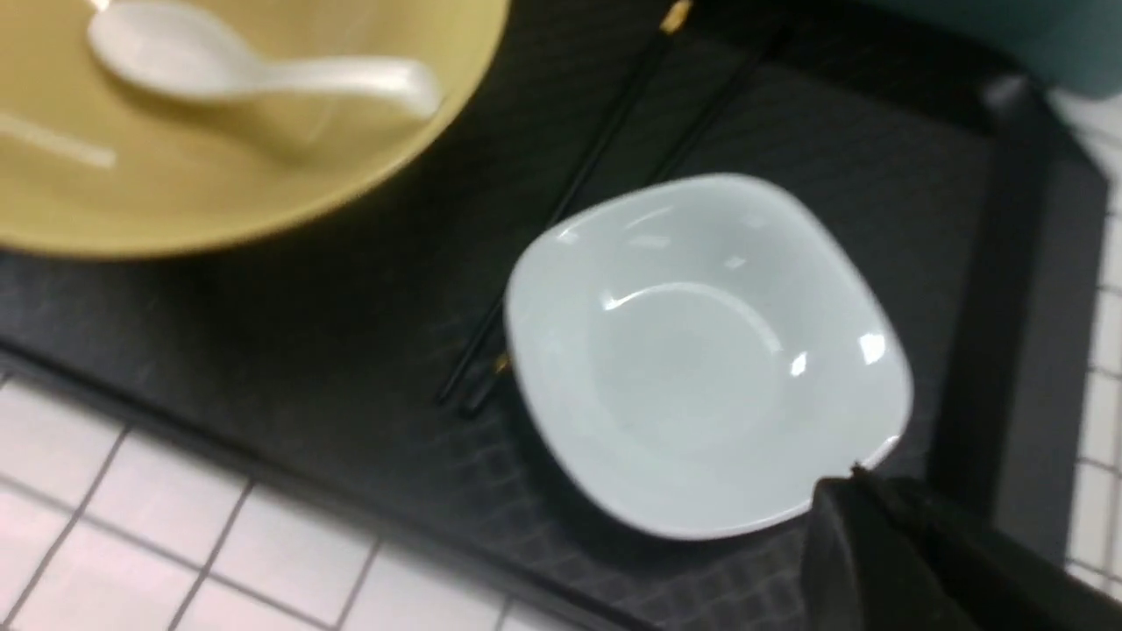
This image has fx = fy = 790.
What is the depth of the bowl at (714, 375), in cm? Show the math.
Actual size ≈ 13.2 cm
Edges: (623, 196), (785, 519)
Size in the image = √((785 − 623)² + (519 − 196)²) = 361 px
Distance = focal length × actual size / size in the image = 790 × 13.2 / 361 = 28.9 cm
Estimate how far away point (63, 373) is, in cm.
29.2
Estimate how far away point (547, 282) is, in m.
0.294
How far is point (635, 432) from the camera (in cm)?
29.4
